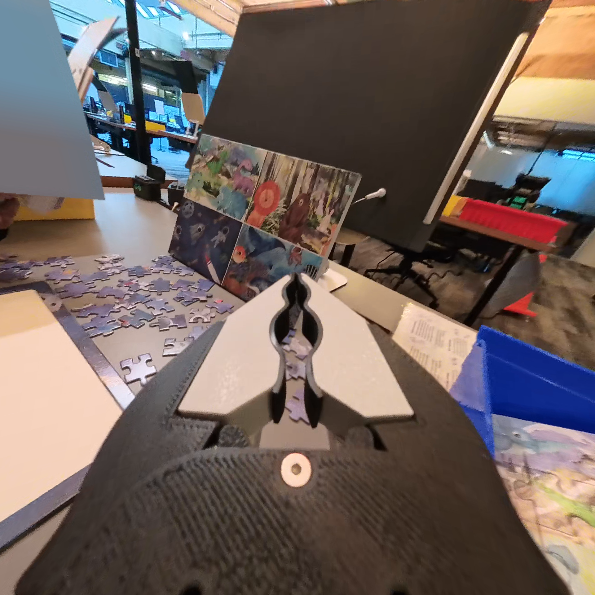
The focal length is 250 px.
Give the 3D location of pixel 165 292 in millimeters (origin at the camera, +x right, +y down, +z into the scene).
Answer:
(-198, -8, 374)

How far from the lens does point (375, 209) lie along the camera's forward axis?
33.2 centimetres

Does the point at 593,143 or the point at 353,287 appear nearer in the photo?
the point at 353,287

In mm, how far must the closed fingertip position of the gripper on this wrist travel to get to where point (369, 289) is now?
408

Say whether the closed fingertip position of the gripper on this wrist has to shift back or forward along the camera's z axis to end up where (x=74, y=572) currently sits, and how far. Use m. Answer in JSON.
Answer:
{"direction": "back", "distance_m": 0.114}

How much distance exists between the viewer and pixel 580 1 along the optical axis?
121.13 inches

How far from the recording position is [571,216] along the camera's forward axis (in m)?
4.83

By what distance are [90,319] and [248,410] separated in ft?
1.08

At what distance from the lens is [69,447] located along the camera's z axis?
0.19 metres

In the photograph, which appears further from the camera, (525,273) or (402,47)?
(525,273)

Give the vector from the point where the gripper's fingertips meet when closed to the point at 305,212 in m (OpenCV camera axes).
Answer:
(0.010, -0.103, 0.191)

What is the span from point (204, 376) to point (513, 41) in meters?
0.45

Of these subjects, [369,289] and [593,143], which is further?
[593,143]

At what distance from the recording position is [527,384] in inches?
10.02

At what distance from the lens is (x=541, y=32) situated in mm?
3999

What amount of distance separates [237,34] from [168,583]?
66.7 centimetres

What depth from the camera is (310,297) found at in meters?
0.11

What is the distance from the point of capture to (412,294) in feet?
7.34

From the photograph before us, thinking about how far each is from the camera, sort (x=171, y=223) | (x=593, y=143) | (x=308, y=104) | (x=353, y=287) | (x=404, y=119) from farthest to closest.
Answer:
(x=593, y=143) > (x=171, y=223) > (x=353, y=287) > (x=308, y=104) > (x=404, y=119)

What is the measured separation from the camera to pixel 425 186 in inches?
12.05

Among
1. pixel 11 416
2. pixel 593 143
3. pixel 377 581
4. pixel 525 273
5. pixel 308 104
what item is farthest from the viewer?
pixel 593 143

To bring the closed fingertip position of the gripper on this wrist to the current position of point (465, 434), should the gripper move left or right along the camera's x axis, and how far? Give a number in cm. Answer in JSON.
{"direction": "right", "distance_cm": 4.0}

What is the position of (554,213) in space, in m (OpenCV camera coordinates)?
(5.082, -1.659, 4.942)

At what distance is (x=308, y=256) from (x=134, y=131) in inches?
189.37

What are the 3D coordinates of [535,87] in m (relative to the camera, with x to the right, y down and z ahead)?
(4.295, -3.792, 4.502)

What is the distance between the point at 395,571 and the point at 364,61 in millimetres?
476

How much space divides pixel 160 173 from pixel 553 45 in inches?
263.91
